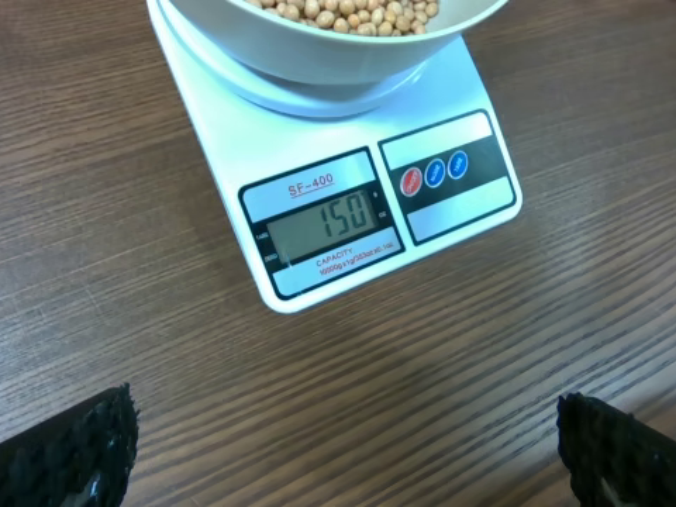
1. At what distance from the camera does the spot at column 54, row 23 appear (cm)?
approximately 22.3 cm
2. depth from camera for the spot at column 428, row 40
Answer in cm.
approximately 14.8 cm
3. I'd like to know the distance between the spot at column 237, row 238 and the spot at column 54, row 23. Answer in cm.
approximately 13.8 cm
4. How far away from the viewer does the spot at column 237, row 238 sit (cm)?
approximately 20.9 cm
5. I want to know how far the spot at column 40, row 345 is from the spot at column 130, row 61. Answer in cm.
approximately 13.9 cm
